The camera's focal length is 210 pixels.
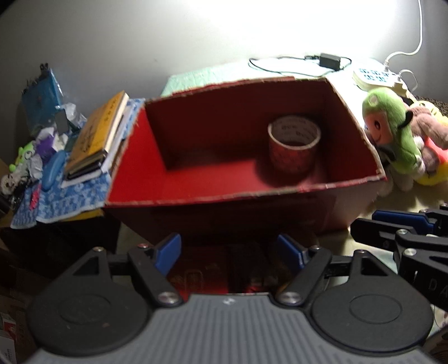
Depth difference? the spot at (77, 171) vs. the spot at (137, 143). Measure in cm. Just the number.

16

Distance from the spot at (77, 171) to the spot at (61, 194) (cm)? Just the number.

9

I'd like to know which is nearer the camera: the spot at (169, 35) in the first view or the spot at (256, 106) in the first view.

spot at (256, 106) in the first view

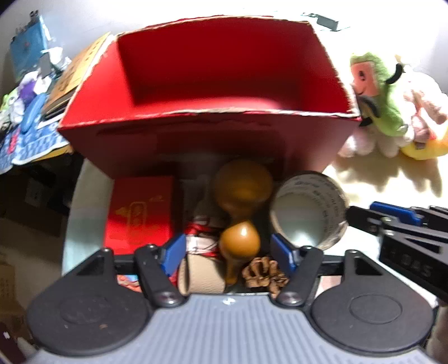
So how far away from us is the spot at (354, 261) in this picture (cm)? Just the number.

8

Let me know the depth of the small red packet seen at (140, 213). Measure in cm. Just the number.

21

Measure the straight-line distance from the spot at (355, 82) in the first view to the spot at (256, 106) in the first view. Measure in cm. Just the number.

38

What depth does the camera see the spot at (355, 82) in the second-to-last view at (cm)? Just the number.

46

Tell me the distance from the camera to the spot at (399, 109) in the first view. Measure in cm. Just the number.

20

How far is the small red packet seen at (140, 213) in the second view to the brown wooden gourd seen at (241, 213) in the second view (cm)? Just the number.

11

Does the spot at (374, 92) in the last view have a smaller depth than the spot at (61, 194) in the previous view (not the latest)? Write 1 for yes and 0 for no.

1

